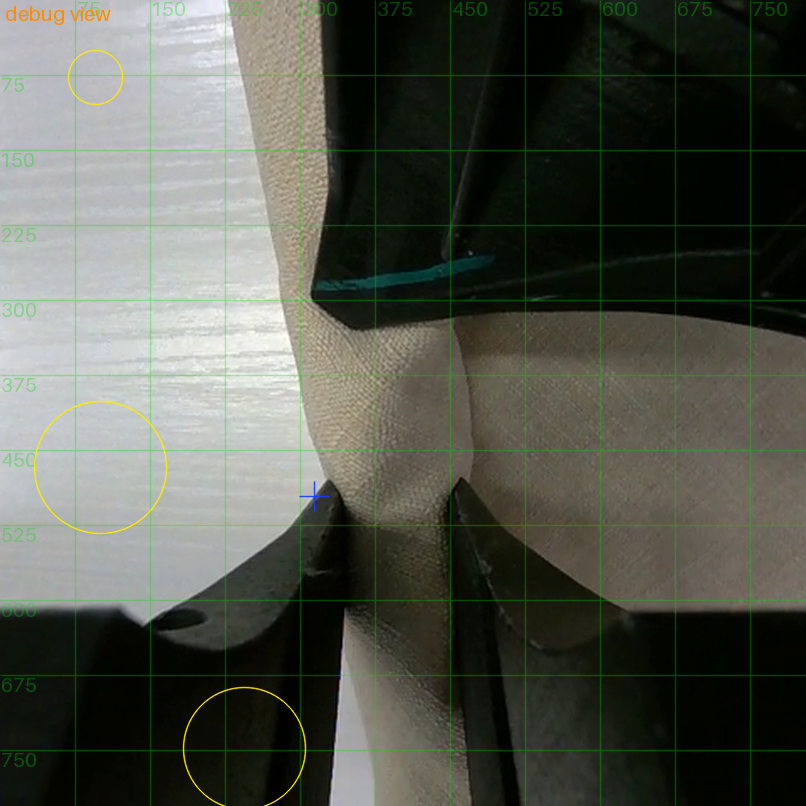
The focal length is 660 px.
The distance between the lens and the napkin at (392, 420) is 12 cm.
